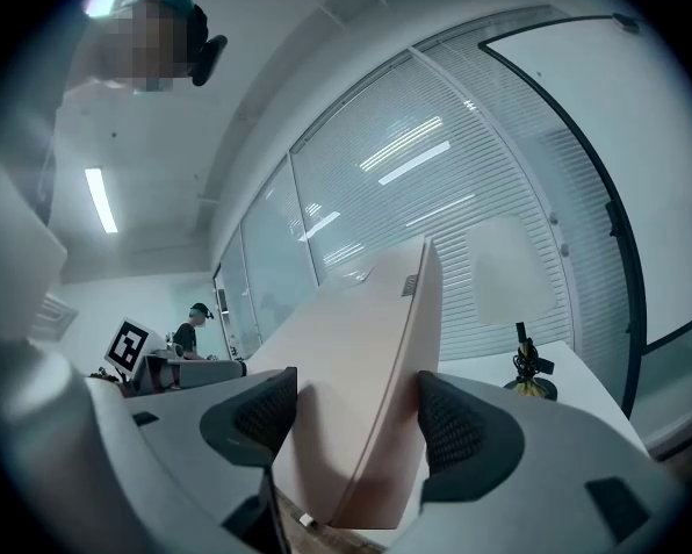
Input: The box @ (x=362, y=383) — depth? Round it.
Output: About 3in
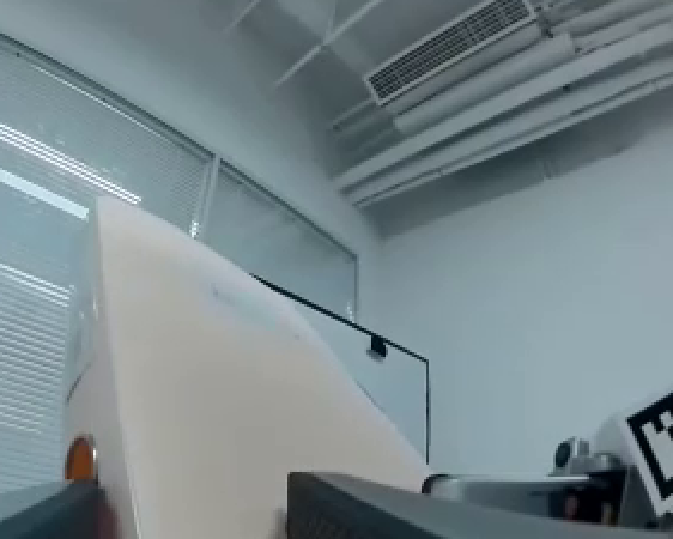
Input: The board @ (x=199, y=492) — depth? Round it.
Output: About 3in
